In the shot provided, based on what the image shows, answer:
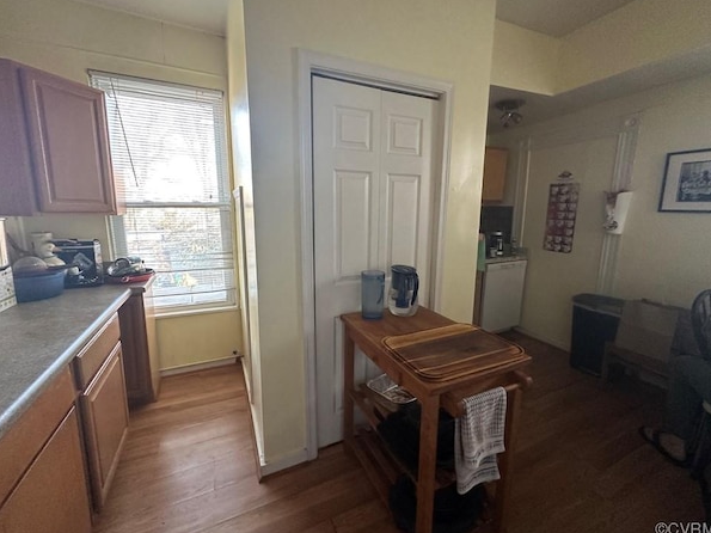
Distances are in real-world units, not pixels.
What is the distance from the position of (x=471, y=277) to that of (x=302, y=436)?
1459 millimetres

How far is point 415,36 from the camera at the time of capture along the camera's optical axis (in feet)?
4.96

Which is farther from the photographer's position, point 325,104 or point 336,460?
point 336,460

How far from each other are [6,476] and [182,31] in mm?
2813

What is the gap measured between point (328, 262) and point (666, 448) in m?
2.32

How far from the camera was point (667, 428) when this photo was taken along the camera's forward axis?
181cm

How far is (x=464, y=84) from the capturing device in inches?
66.1

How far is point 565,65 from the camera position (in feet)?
7.35

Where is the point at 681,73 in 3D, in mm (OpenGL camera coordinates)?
(2299, 1362, -1964)

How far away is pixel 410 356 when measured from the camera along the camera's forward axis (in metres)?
1.16

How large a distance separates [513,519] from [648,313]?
1888 mm

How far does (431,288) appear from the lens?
1.89 meters

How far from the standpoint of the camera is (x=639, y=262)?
2441mm

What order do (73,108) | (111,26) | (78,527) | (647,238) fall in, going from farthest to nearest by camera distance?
(647,238) > (111,26) > (73,108) > (78,527)

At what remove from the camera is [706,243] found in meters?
2.07

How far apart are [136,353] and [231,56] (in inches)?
84.8

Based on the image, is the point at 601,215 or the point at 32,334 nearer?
the point at 32,334

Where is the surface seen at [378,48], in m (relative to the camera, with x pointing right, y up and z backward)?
(0.12, 1.13, -1.45)

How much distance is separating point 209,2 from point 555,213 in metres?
3.52

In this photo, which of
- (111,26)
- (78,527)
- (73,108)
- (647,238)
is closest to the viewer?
(78,527)

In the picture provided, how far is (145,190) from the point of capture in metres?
2.28

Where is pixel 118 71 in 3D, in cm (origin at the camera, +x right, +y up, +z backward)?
(-173, 143, -206)

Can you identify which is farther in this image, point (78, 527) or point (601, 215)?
point (601, 215)
